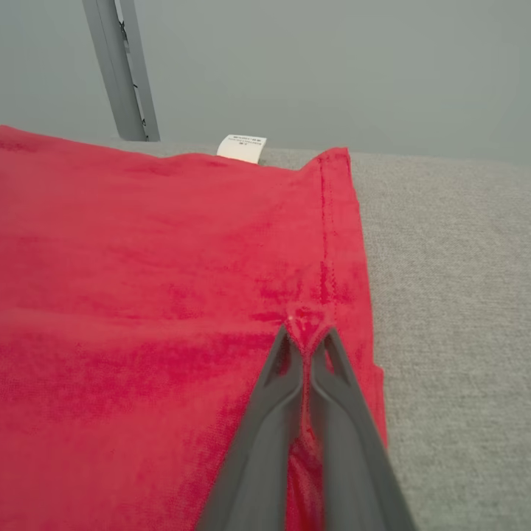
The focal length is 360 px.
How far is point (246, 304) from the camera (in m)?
0.121
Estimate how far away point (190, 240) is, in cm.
15.1
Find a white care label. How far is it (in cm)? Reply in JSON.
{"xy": [241, 148], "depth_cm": 22.9}
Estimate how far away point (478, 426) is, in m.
0.104
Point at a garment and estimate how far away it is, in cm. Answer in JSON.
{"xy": [94, 271], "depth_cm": 12.8}
